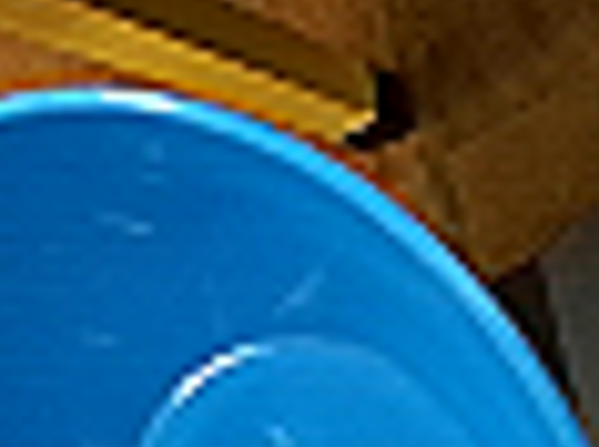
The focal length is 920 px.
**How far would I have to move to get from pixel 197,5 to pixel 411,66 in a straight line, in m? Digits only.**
0.341

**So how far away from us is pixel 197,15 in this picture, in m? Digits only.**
0.941

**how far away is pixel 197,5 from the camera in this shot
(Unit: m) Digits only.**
0.947

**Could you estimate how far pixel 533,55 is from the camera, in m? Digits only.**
1.042

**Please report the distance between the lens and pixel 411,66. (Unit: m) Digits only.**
1.190

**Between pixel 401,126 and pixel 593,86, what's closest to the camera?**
pixel 593,86

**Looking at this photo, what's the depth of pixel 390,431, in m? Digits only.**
0.173

